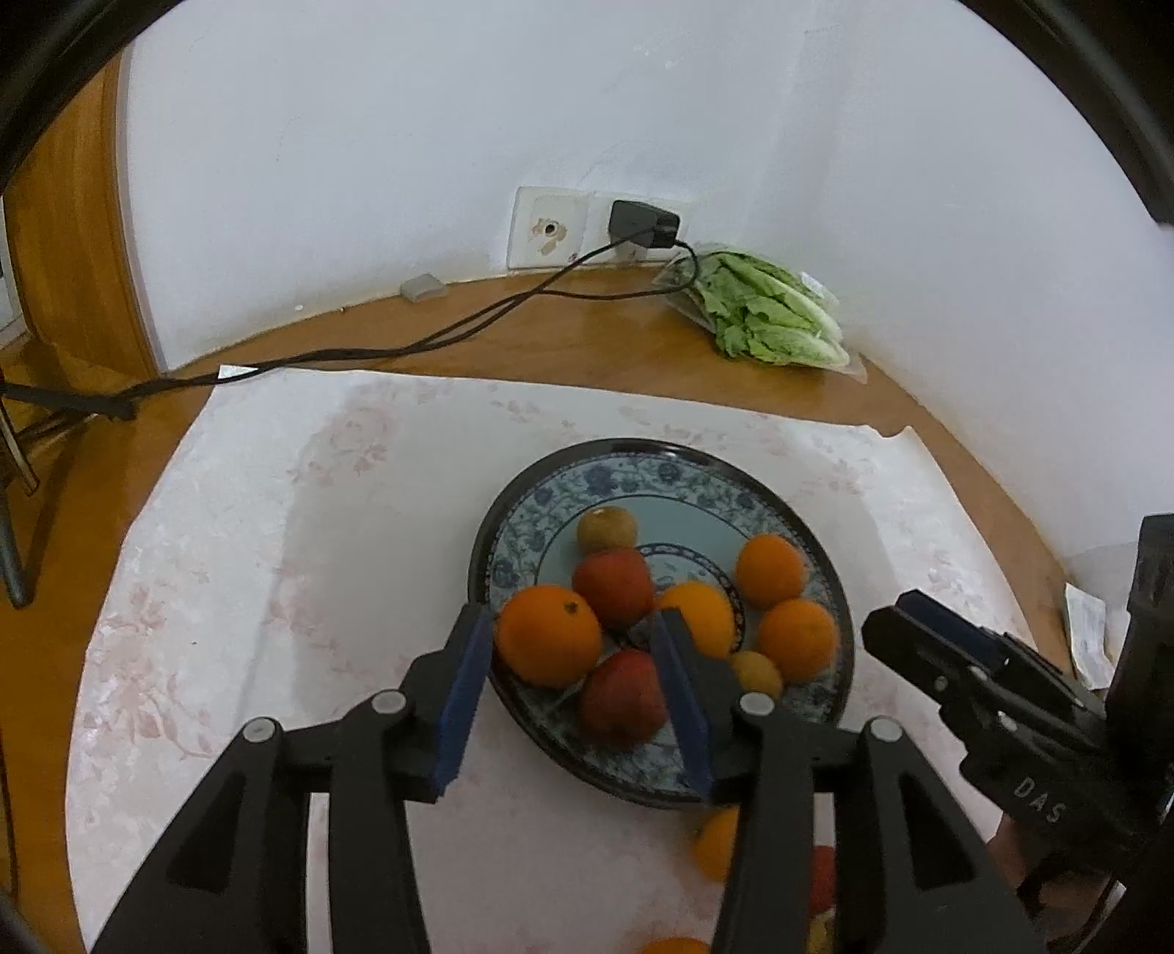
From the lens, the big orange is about 13.6 centimetres away.
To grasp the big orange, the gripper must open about 3.6 centimetres.
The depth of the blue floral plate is 22.9 centimetres.
